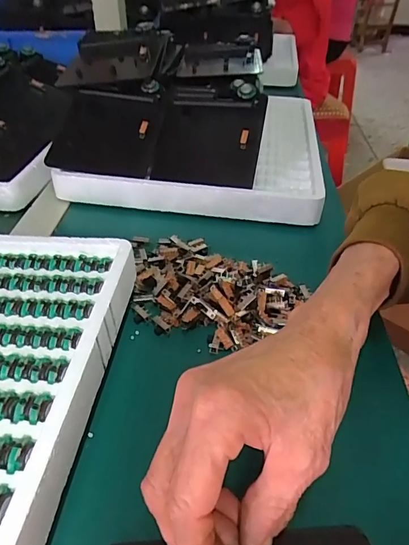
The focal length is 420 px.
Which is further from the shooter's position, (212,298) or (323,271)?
(323,271)

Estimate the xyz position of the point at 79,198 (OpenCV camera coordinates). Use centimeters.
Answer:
(-13.4, -8.0, 45.0)

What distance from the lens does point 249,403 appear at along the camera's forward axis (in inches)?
6.73

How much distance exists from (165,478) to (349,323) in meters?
0.114

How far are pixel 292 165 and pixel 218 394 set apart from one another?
37.9 centimetres

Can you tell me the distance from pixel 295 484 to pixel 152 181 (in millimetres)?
325

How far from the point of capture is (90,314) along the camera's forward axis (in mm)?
281

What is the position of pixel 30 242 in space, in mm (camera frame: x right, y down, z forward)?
(-140, -24, 338)

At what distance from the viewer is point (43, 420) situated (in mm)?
223

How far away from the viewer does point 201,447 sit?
0.166 meters

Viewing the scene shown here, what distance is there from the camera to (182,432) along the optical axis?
0.610ft

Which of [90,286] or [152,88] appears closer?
[90,286]

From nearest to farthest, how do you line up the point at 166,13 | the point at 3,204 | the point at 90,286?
the point at 90,286
the point at 3,204
the point at 166,13

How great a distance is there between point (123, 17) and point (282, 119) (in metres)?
0.298

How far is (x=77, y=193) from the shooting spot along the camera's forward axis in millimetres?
445

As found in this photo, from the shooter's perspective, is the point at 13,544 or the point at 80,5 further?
the point at 80,5

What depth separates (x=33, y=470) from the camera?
19.8 centimetres

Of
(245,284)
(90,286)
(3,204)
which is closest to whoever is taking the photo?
(90,286)

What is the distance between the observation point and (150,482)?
18.4 centimetres

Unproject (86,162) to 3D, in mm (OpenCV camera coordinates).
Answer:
(-123, -115, 440)

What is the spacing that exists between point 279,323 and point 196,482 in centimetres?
16.6

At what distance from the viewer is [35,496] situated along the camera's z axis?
0.607 ft

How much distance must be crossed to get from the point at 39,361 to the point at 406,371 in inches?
47.89
